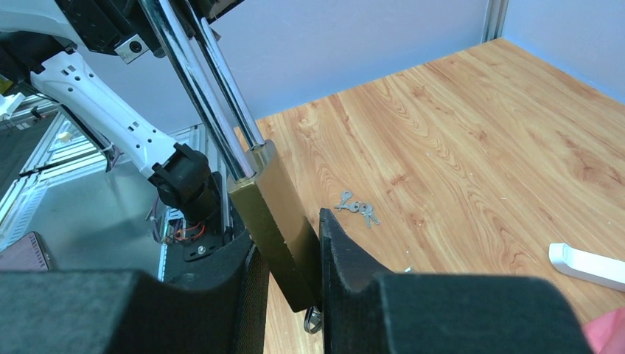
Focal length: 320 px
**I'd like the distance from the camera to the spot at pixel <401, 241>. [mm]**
About 473mm.

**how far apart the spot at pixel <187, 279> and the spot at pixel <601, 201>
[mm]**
About 579mm.

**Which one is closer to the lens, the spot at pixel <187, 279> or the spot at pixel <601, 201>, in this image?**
The spot at pixel <187, 279>.

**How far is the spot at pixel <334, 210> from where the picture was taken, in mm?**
About 538mm.

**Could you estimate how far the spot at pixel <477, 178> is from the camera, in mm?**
About 518mm.

